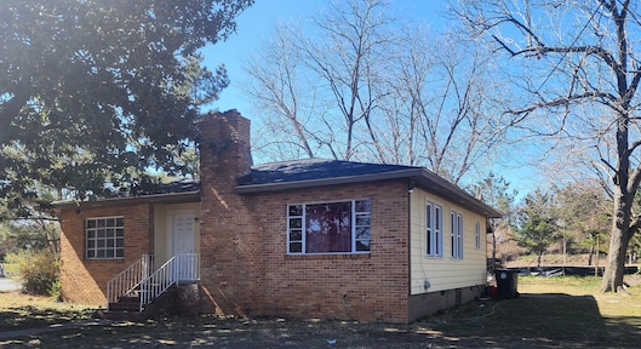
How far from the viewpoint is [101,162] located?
12.4 m

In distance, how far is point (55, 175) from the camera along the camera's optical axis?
13801 mm

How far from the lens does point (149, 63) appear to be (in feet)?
39.6

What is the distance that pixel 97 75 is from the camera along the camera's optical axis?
11495mm

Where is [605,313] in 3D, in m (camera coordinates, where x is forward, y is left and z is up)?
(14.50, -7.49, -3.65)

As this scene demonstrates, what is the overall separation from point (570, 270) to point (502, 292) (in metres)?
19.5

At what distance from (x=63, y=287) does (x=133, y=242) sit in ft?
12.0

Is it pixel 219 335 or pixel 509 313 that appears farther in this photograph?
pixel 509 313

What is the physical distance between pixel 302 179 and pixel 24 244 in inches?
844

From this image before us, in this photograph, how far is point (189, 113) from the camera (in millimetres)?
13482

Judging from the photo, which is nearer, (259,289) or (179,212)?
(259,289)

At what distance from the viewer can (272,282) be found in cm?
1357

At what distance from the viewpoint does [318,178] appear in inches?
504

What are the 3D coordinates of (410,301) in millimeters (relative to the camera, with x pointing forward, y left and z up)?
(11923, -1932, -2729)

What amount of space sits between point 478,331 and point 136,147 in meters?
8.88

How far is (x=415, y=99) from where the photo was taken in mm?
30726

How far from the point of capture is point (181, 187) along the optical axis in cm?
1660

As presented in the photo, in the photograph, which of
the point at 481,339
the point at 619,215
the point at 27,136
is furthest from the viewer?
the point at 619,215

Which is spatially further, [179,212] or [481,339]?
[179,212]

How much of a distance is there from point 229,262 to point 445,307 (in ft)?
19.2

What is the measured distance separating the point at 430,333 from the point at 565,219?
110ft

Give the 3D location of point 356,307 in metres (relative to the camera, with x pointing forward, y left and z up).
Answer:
(12.38, -0.81, -2.97)

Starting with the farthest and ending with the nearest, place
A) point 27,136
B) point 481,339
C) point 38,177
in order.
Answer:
1. point 38,177
2. point 27,136
3. point 481,339
